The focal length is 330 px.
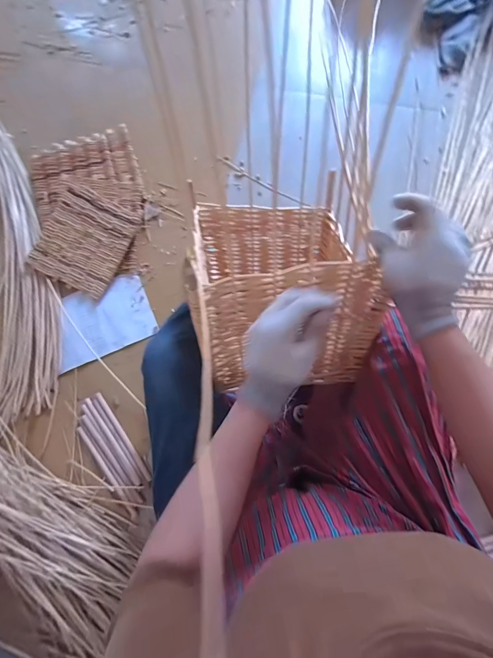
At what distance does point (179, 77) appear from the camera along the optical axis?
3.758 feet

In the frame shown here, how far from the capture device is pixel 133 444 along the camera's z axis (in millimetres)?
876

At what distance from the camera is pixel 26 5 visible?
1263 millimetres

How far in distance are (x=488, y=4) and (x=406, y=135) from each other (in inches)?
20.64

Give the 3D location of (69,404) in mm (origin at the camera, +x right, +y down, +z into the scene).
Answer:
(-486, 207, 906)

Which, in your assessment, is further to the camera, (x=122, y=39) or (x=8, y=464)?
(x=122, y=39)

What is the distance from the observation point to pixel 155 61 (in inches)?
46.07

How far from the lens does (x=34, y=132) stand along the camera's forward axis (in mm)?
1134

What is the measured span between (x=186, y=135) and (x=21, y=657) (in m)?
1.455

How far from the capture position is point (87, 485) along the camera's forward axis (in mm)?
850

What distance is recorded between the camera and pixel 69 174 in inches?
40.70

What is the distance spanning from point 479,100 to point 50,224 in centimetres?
142.1

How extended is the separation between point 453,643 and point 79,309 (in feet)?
3.303

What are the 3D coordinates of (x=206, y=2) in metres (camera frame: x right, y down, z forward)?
(-0.146, -1.198, 1.211)

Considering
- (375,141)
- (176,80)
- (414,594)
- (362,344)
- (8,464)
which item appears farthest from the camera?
(176,80)

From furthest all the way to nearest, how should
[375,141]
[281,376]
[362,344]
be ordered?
1. [375,141]
2. [362,344]
3. [281,376]

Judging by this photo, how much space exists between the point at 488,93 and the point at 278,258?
99.6 cm

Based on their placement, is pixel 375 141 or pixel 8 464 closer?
pixel 8 464

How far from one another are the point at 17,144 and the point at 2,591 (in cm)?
129.3

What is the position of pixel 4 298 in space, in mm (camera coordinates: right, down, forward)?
(-703, -88, 959)

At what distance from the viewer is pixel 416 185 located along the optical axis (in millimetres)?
1026

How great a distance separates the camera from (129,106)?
1136 mm

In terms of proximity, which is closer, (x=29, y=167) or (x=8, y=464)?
(x=8, y=464)
